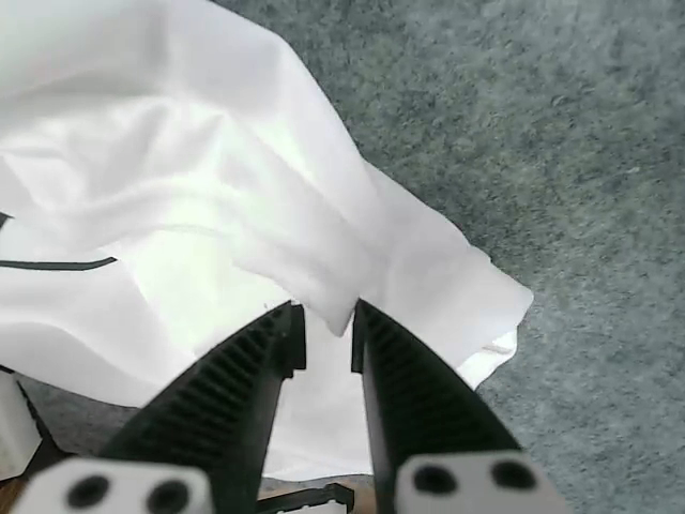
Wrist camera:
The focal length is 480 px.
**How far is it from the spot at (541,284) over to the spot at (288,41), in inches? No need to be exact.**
5

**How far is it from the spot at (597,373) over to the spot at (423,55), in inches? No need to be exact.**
6

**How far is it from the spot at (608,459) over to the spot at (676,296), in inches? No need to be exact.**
4

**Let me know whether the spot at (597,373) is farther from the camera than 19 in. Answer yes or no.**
No.

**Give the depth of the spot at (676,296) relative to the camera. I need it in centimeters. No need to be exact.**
17

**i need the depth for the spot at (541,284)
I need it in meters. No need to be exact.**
0.17

